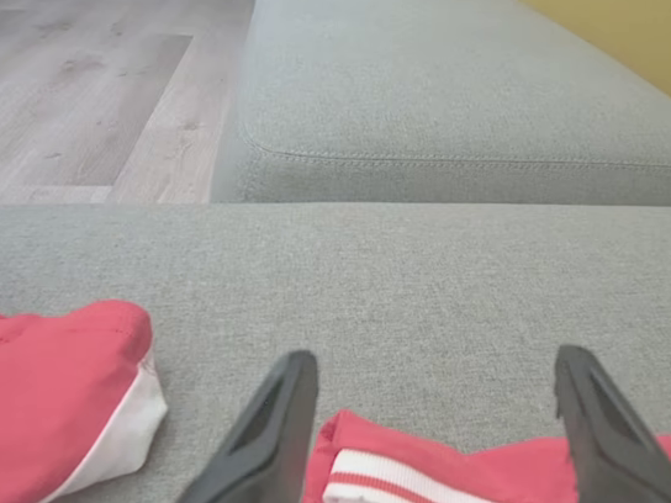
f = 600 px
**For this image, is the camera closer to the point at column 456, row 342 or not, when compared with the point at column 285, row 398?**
No.

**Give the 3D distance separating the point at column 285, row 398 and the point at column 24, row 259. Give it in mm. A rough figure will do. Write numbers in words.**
Two hundred eighty-one millimetres.

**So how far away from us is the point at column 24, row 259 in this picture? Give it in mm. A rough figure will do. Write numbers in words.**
Three hundred twenty-eight millimetres.

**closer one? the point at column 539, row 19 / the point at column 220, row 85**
The point at column 539, row 19.

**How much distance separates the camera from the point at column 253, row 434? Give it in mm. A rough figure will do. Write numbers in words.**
Eighty-five millimetres.

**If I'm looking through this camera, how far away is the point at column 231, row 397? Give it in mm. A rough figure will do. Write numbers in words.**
Two hundred twenty-nine millimetres.

